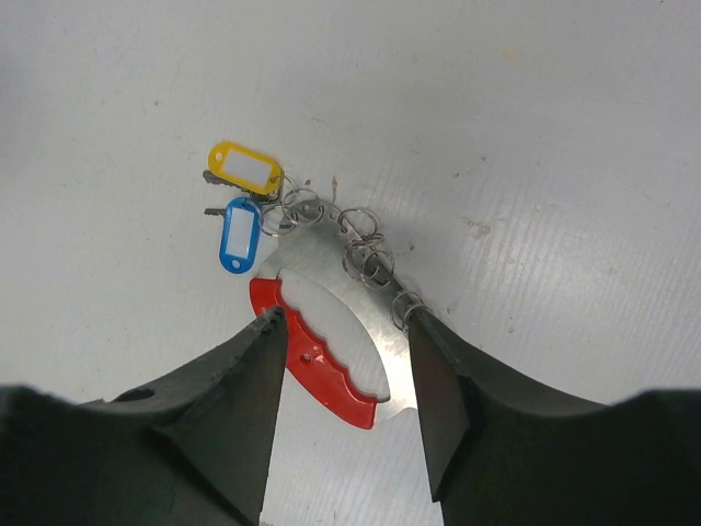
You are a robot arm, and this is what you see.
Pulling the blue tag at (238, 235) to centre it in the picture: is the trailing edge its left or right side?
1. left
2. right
1. left
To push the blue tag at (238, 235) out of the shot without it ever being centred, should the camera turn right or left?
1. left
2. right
2. right
